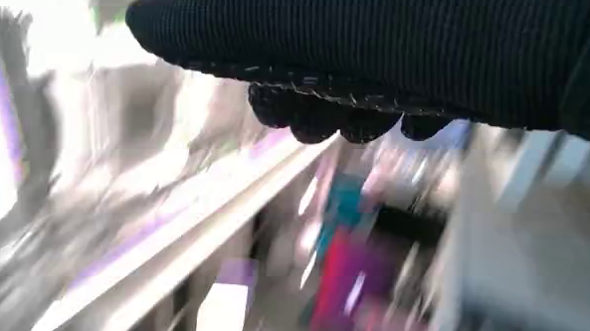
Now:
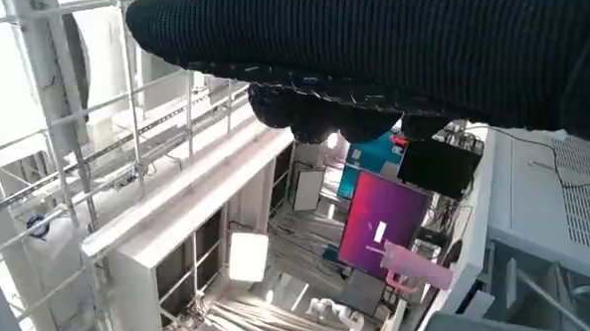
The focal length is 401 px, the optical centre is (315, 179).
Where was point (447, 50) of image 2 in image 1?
on the gripper
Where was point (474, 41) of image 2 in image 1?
on the gripper
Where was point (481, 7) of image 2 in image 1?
on the gripper
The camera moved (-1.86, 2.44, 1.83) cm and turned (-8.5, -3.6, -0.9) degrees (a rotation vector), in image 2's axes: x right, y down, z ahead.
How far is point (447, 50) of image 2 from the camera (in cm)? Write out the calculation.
Same point in image 1: it moves with the camera, so can't triangulate
Estimated depth ≈ 6.5 cm
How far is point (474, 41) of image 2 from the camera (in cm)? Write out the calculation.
Same point in image 1: it moves with the camera, so can't triangulate
Estimated depth ≈ 6.3 cm
